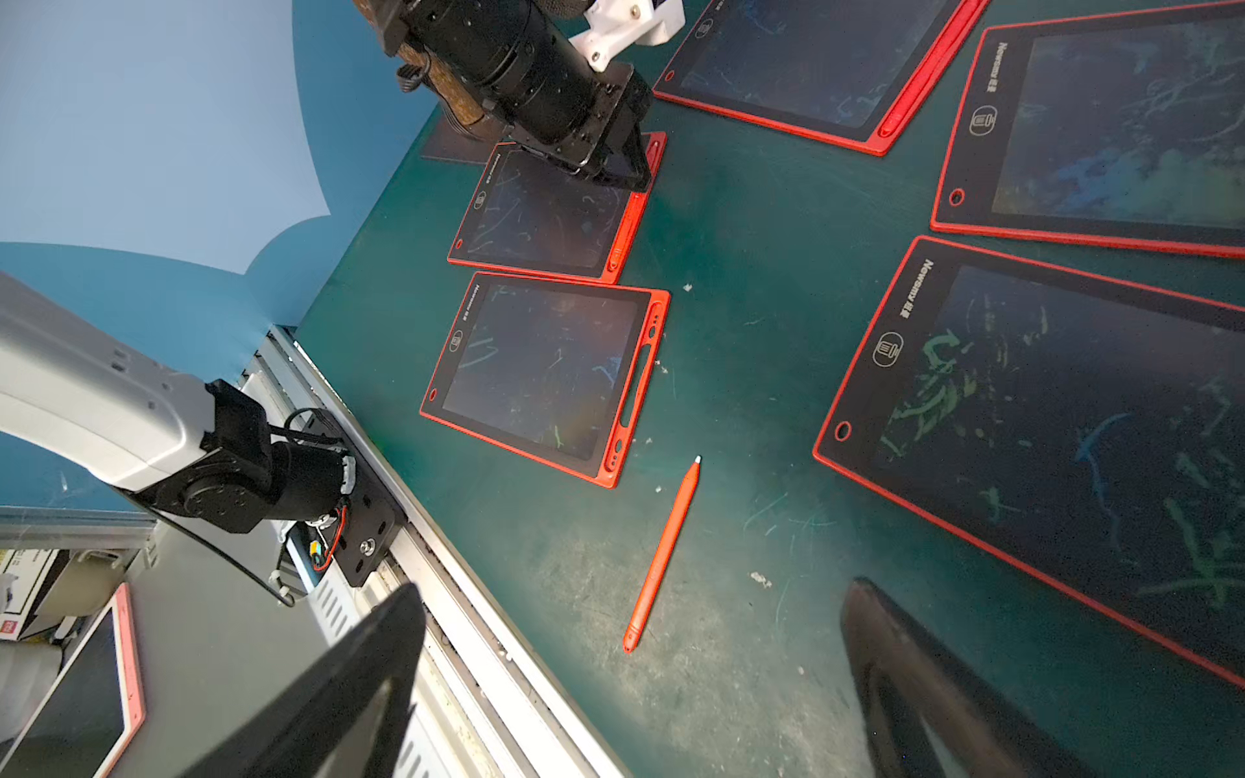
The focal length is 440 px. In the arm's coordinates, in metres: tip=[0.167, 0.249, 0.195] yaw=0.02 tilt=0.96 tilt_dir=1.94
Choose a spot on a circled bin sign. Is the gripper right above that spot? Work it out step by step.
Circled bin sign: pixel (886, 351)
Spot straight below the gripper: (769, 590)
Error right in the image ~ 0.082 m
Error up in the image ~ 0.121 m
Image right, in the arm's axes = (cos(yaw), sin(yaw)) = (cos(0.02), sin(0.02)) = (1.000, 0.020)
Image up, in the arm's axes = (-sin(yaw), cos(yaw)) = (-0.020, 1.000)
Move = error right * image right + error up * image up = 0.082 * (1.000, 0.020) + 0.121 * (-0.020, 1.000) = (0.080, 0.123) m
Target = tip + move = (0.167, 0.249) + (0.080, 0.123) = (0.247, 0.372) m
Distance to move = sqrt(0.080**2 + 0.123**2) = 0.147 m
Lined up (within 0.02 m)? 0.147 >= 0.02, so no
